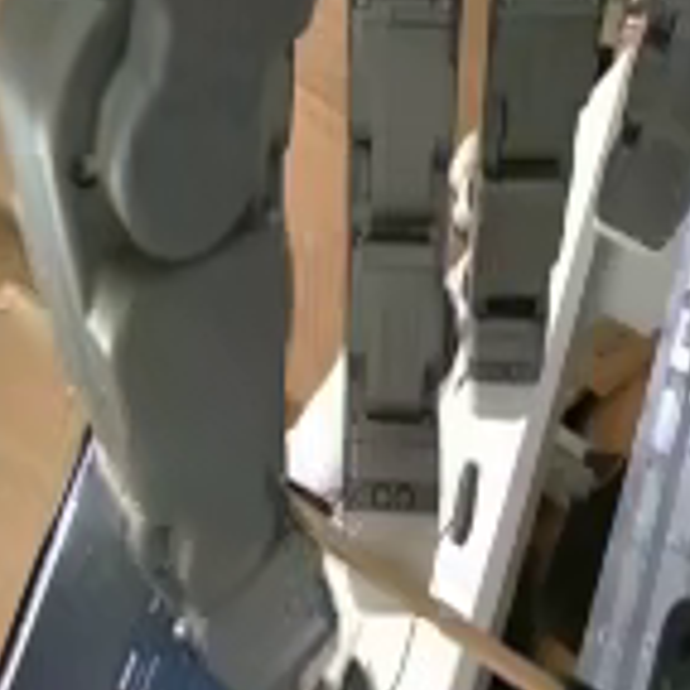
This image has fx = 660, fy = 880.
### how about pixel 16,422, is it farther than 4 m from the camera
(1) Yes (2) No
(2)

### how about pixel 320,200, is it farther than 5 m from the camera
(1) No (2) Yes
(1)

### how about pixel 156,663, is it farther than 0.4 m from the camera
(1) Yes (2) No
(1)

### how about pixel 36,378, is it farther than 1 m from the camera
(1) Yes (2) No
(1)

